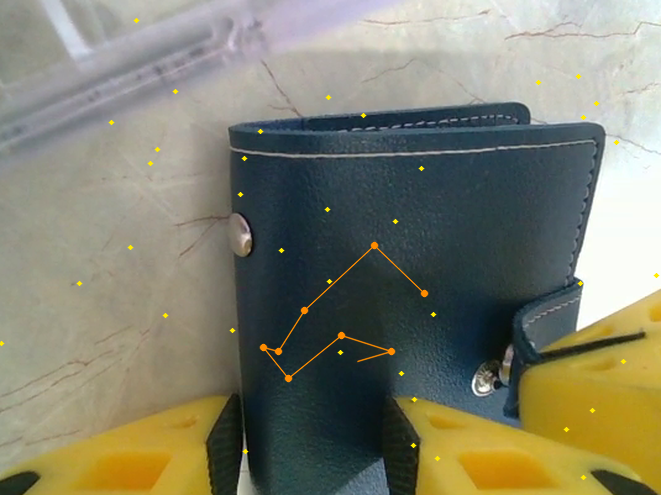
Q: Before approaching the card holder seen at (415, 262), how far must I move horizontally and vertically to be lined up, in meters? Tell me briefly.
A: Approximately 0.017 m right and 0.033 m up.
